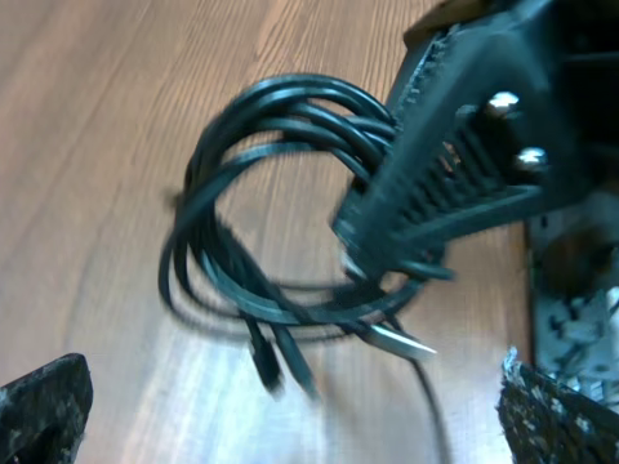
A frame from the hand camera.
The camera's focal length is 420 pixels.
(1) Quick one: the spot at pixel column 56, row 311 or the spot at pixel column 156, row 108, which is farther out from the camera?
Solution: the spot at pixel column 156, row 108
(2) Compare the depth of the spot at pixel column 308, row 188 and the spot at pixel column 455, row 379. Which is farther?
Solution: the spot at pixel column 308, row 188
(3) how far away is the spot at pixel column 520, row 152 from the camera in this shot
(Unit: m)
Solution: 0.134 m
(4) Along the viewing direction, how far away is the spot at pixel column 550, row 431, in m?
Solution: 0.080 m
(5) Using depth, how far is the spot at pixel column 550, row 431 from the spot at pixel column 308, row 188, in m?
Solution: 0.442 m
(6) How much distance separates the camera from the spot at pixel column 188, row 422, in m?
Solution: 0.394 m
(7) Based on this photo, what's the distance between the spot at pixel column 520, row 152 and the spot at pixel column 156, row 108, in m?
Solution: 0.549 m
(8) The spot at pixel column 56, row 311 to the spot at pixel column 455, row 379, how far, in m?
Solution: 0.425 m
